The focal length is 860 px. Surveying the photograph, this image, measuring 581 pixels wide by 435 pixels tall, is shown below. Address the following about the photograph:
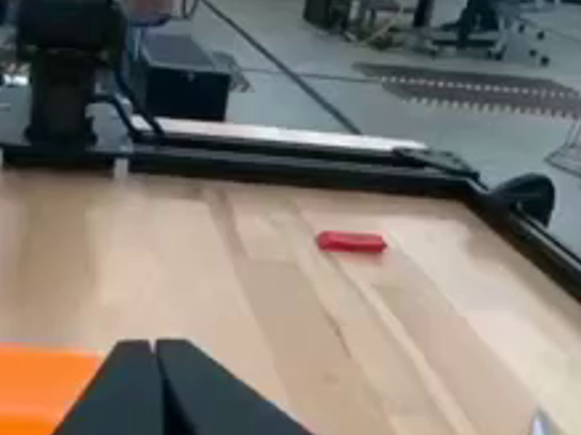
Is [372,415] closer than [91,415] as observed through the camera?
No

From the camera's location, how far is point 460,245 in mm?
717

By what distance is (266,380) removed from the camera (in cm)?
46.7

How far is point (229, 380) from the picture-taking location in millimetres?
94

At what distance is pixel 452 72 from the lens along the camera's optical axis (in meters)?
5.22

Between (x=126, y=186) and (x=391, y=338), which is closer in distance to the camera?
(x=391, y=338)

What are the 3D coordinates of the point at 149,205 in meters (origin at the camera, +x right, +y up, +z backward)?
(-0.111, 0.010, -0.675)

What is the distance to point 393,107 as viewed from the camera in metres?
4.46

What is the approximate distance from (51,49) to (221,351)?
343 mm

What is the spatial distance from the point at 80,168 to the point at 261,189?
15.7 centimetres

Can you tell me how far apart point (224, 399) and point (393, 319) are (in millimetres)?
488

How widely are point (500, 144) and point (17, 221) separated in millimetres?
3760

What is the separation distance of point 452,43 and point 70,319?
560.2 centimetres

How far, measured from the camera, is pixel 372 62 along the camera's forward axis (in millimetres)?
5148

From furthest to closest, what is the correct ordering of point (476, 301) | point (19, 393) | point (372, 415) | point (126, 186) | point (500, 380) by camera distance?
1. point (126, 186)
2. point (476, 301)
3. point (500, 380)
4. point (372, 415)
5. point (19, 393)

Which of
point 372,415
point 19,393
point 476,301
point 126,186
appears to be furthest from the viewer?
point 126,186

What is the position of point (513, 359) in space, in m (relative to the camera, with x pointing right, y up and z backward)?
(0.126, -0.084, -0.547)

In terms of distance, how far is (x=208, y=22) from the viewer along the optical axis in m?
5.22

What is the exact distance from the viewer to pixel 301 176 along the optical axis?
2.602 feet

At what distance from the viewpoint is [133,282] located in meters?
0.54

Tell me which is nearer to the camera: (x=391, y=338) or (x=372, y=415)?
(x=372, y=415)

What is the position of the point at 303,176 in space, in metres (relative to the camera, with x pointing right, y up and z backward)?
(0.008, 0.036, -0.794)

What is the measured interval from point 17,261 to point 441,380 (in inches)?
10.46
